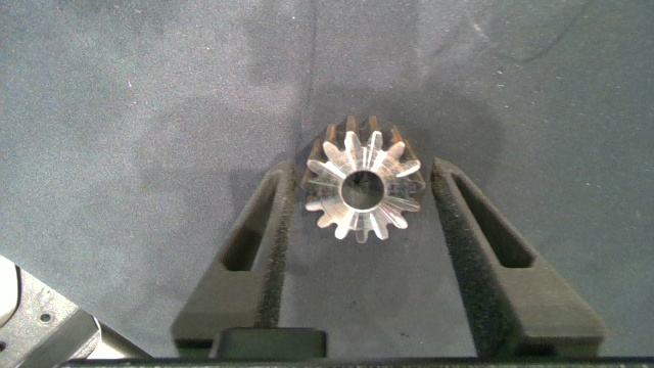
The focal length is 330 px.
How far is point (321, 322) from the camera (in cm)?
17.3
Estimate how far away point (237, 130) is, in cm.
13.4
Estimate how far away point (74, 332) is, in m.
0.236
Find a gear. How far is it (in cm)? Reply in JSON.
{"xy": [362, 182], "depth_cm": 11.4}
